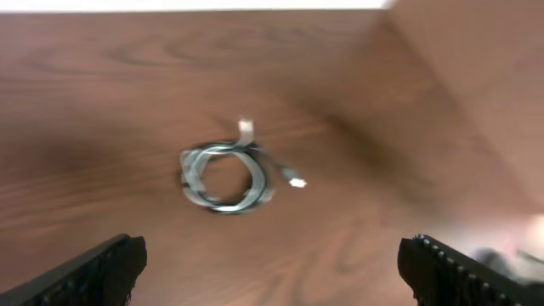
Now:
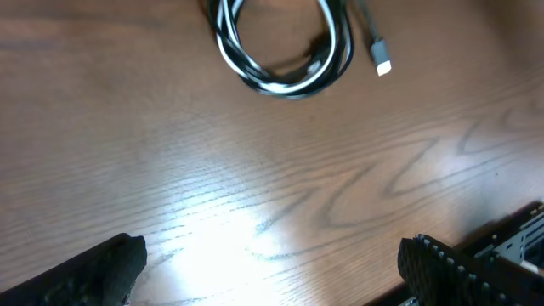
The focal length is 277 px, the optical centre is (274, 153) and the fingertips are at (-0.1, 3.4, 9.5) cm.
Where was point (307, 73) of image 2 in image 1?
[246, 196]
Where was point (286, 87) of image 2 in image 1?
[235, 206]
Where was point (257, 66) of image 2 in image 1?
[214, 199]
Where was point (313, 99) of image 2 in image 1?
[256, 211]
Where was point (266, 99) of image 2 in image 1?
[224, 218]
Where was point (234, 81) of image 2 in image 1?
[201, 212]
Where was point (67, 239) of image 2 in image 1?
out of view
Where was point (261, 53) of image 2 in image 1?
[215, 192]
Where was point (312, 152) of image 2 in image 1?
[267, 248]
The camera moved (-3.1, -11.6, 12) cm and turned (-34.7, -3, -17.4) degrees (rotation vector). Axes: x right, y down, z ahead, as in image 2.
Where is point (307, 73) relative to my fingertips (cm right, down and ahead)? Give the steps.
Match in image 1: (246, 196)
Lens distortion: small
Without the rotation = (246, 196) rotated by (34.7, 3, 17.4) degrees = (274, 12)
Disparity in y = 12 - 73 = -61 px
Pixels from centre = 12 - 153 = -141 px
Depth = (focal length * move down - pixels from centre * move ahead) / disparity = (277 * (-11.6) - (-141) * 12) / (-61) = (-3213.2 - (-1692)) / (-61) = -1521.2 / (-61) = 24.9 cm
Right of the camera = (x - centre x) * depth / focal length = (307 - 274) * 24.9 / 277 = 3.0 cm
Down from the camera = (y - centre y) * depth / focal length = (73 - 153) * 24.9 / 277 = -7.2 cm
From the fingertips = (right, down, depth) - fingertips = (3.0, -7.2, 24.9) - (-0.1, 3.4, 9.5) = (3.1, -10.6, 15.4) cm
Would the fingertips close on that exact spot? no
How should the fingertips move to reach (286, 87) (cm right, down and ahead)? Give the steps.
Match in image 1: (235, 206)
Lens distortion: small
Without the rotation = (235, 206) rotated by (34.7, 3, 17.4) degrees = (260, 20)
Disparity in y = 20 - 87 = -67 px
Pixels from centre = 20 - 153 = -133 px
Depth = (focal length * move down - pixels from centre * move ahead) / disparity = (277 * (-11.6) - (-133) * 12) / (-67) = (-3213.2 - (-1596)) / (-67) = -1617.2 / (-67) = 24.1 cm
Right of the camera = (x - centre x) * depth / focal length = (286 - 274) * 24.1 / 277 = 1.0 cm
Down from the camera = (y - centre y) * depth / focal length = (87 - 153) * 24.1 / 277 = -5.7 cm
From the fingertips = (right, down, depth) - fingertips = (1.0, -5.7, 24.1) - (-0.1, 3.4, 9.5) = (1.1, -9.1, 14.6) cm
Would the fingertips close on that exact spot? no
